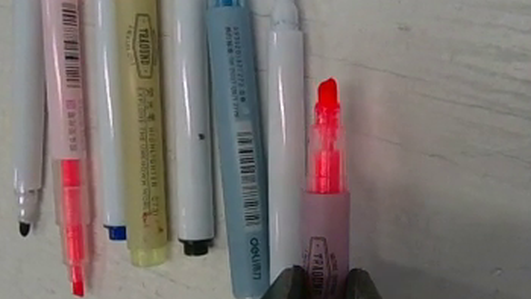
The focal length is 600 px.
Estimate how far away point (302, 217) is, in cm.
14.2
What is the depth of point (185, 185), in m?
0.16
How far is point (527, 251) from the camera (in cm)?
13.8
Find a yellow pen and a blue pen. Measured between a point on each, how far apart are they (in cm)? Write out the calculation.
Yellow pen: pixel (137, 31), depth ≈ 16.2 cm
Blue pen: pixel (228, 15), depth ≈ 14.9 cm
Offset across the image ≈ 2.8 cm
Depth offset = 16.2 - 14.9 = 1.3 cm
Straight-line distance = √(offset across the image² + depth offset²) = √(2.8² + 1.3²) = 3.1 cm
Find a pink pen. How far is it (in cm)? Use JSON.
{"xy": [326, 195], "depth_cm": 13.7}
